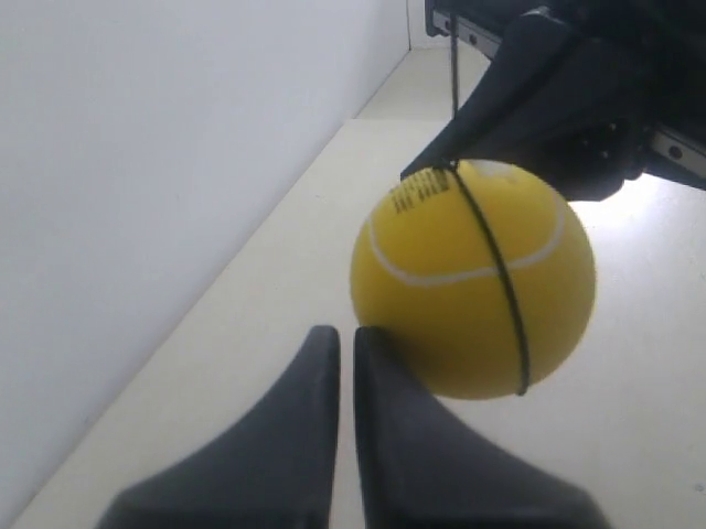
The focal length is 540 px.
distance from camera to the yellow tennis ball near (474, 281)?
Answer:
11.0cm.
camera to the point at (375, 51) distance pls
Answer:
86.0cm.
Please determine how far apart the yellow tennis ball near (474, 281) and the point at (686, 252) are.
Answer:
39.8cm.
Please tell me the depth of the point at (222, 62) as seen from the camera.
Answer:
47.9cm.
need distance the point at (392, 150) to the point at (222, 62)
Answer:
27.1cm.
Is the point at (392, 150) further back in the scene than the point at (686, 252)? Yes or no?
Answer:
Yes.
